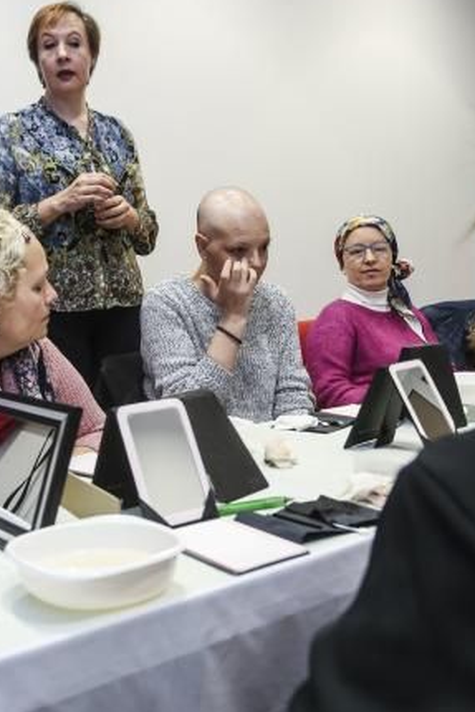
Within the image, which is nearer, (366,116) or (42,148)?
(42,148)

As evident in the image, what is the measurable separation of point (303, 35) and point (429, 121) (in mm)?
958

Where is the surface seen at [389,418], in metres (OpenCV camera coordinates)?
(0.30, 0.12, 1.71)

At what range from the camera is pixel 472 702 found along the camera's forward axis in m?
0.48

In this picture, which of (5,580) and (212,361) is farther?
(212,361)

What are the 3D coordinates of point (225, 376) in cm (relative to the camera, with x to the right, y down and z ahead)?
(-3, 5, 217)

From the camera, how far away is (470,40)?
15.0 feet

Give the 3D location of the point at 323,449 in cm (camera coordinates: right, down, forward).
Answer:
(17, 18, 170)

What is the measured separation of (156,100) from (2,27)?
66 cm

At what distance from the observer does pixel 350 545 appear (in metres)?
1.13

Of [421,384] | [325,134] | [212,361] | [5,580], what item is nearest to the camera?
[5,580]

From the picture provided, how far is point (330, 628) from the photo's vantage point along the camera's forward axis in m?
0.56

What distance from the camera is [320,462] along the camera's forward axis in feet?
5.23

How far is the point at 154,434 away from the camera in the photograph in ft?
4.20

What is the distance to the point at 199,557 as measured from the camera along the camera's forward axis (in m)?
1.07

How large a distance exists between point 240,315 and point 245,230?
0.76 feet

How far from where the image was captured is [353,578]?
114 centimetres

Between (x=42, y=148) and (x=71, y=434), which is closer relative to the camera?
(x=71, y=434)

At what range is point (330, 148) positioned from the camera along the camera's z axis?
156 inches

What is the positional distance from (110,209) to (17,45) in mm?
934

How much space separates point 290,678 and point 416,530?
0.61 meters

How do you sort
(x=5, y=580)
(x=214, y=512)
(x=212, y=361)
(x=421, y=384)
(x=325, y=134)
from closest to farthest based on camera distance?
1. (x=5, y=580)
2. (x=214, y=512)
3. (x=421, y=384)
4. (x=212, y=361)
5. (x=325, y=134)

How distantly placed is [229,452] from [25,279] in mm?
564
